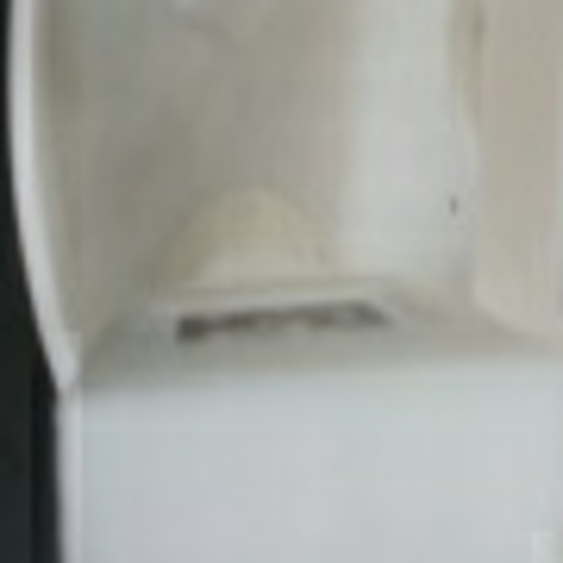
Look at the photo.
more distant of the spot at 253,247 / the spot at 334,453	spot at 253,247
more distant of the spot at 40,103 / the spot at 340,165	spot at 340,165
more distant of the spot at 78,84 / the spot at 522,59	spot at 78,84
